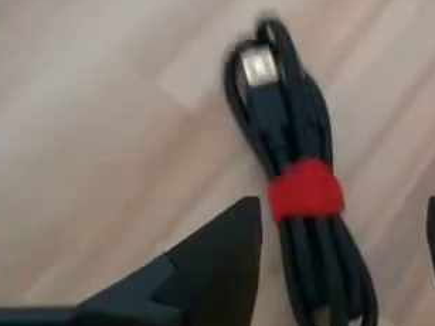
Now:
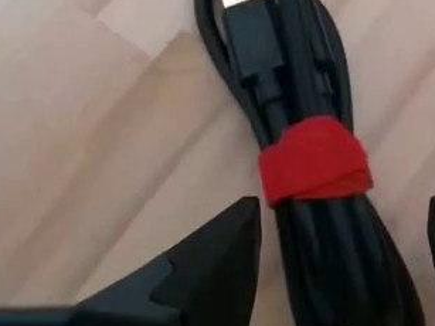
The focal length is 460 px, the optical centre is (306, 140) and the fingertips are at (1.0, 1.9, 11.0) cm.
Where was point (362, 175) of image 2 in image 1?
[338, 201]
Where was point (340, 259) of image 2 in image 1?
[323, 258]
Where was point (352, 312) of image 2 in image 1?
[330, 294]
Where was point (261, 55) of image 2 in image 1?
[273, 116]
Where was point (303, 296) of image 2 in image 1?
[296, 280]
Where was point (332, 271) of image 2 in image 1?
[315, 263]
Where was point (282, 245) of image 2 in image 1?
[282, 249]
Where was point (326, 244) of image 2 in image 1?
[314, 248]
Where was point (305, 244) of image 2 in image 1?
[299, 248]
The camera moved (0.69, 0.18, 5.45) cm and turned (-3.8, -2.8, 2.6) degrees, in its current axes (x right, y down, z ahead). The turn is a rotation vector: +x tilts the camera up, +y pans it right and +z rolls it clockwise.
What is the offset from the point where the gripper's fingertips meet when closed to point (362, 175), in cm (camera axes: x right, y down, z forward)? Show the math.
Match in image 1: (338, 201)
Lens distortion: small
With the camera's turn undone = (338, 201) rotated by (3.8, 2.8, -2.6) degrees = (362, 168)
Shift in y = 168 - 175 = -7 px, too small to triangulate
Estimated depth ≈ 10.6 cm
Right of the camera = (x - centre x) * depth / focal length = (362 - 306) * 10.6 / 460 = 1.3 cm
Down from the camera = (y - centre y) * depth / focal length = (175 - 140) * 10.6 / 460 = 0.8 cm
From the fingertips = (right, down, depth) - fingertips = (1.3, 0.8, 10.6) - (1.0, 1.9, 11.0) = (0.3, -1.1, -0.4) cm
If I closed now, would that point be between the fingertips? maybe
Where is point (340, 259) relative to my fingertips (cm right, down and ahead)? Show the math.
Match in image 1: (323, 258)
Lens distortion: small
With the camera's turn undone = (323, 258) rotated by (3.8, 2.8, -2.6) degrees = (350, 225)
Shift in y = 225 - 259 = -34 px
Pixels from centre = 225 - 140 = 85 px
Depth = (focal length * move down - pixels from centre * move ahead) / shift = (460 * 0.18 - 85 * 5.45) / (-34) = (82.8 - 463.25) / (-34) = -380.45 / (-34) = 11.2 cm
Right of the camera = (x - centre x) * depth / focal length = (340 - 306) * 11.2 / 460 = 0.8 cm
Down from the camera = (y - centre y) * depth / focal length = (259 - 140) * 11.2 / 460 = 2.9 cm
From the fingertips = (right, down, depth) - fingertips = (0.8, 2.9, 11.2) - (1.0, 1.9, 11.0) = (-0.2, 1.0, 0.2) cm
If I closed now, would that point be between the fingertips? maybe
